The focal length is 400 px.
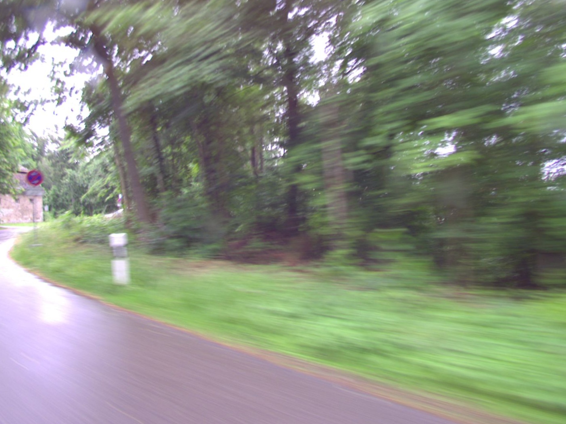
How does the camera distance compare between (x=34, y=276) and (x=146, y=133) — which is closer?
(x=34, y=276)

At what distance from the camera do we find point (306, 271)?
10.3m

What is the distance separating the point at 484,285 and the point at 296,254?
5384mm

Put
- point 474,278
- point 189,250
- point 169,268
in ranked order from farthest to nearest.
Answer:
point 189,250 → point 169,268 → point 474,278

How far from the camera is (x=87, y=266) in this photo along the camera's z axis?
28.3 ft

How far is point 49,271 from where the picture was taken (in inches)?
369

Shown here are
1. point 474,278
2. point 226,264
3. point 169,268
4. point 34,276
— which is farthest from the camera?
point 226,264

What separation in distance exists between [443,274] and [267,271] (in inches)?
180

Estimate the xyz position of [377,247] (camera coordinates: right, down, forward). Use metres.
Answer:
(2.67, 0.99, 11.69)

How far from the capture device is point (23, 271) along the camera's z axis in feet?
36.1

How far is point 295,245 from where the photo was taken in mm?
12815

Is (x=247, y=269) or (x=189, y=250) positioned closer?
(x=247, y=269)

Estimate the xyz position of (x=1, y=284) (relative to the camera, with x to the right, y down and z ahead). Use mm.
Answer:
(-6564, 1640, 8945)

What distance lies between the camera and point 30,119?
64.6 ft

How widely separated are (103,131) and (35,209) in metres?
55.6

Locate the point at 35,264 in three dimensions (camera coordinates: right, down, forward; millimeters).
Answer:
(-7272, 1508, 11352)

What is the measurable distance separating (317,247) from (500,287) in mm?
4762

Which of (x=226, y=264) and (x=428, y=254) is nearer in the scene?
(x=428, y=254)

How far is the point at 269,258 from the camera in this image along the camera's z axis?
11645 mm

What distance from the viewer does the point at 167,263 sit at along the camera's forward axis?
11.2 meters

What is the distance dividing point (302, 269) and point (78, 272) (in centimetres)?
560

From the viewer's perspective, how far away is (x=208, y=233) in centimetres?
1190

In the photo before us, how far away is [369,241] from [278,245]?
444cm
